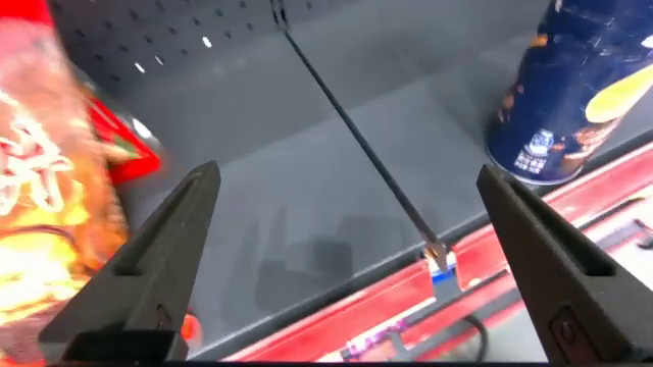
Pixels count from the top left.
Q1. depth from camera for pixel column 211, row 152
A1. about 299 mm

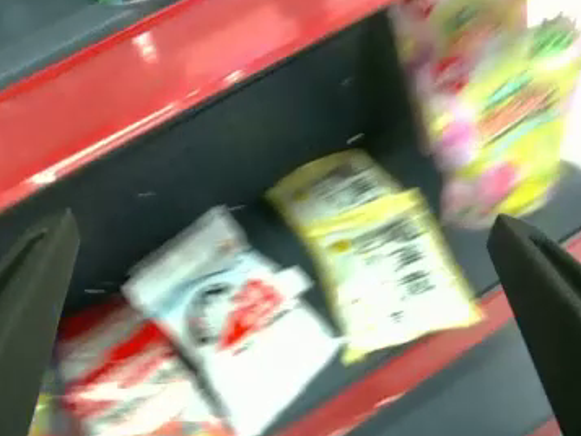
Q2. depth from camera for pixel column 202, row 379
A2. about 549 mm

